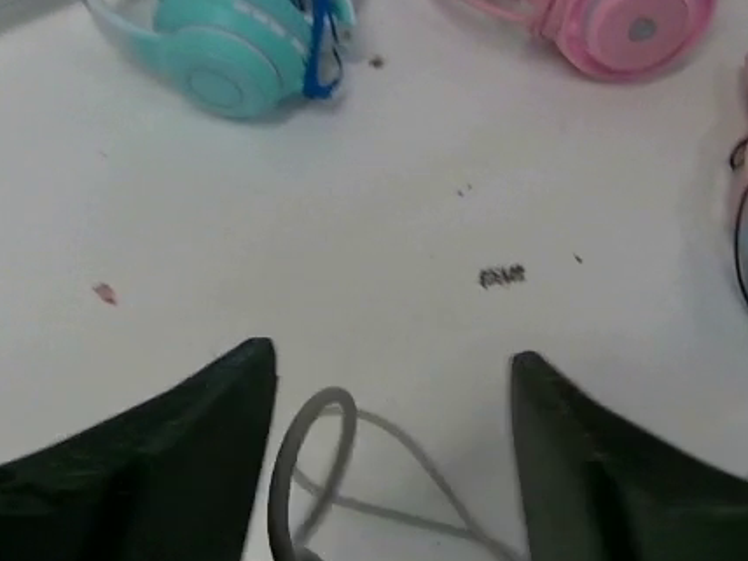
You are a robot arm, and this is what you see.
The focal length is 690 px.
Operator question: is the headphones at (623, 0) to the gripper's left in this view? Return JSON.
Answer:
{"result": false}
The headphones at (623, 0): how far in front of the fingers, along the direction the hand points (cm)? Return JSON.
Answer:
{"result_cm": 29.9}
